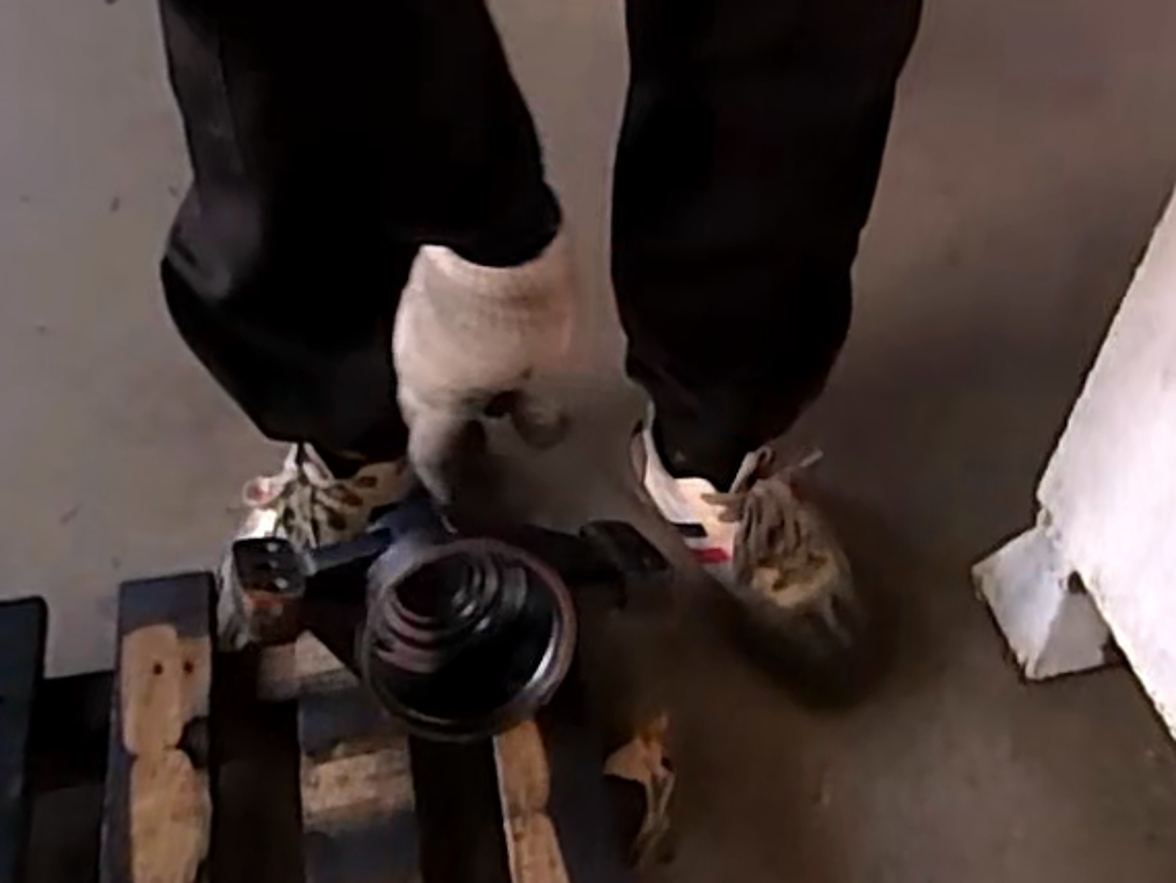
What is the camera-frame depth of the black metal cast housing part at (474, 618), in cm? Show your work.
Edges: (247, 537), (623, 586)
Real size across the line of sight ≈ 20.9 cm
Size in pixels = √((623 − 247)² + (586 − 537)²) = 379 px
Focal length ≈ 1250 px
Distance = focal length × real size ÷ size in pixels = 1250 × 20.9 ÷ 379 = 68.9 cm
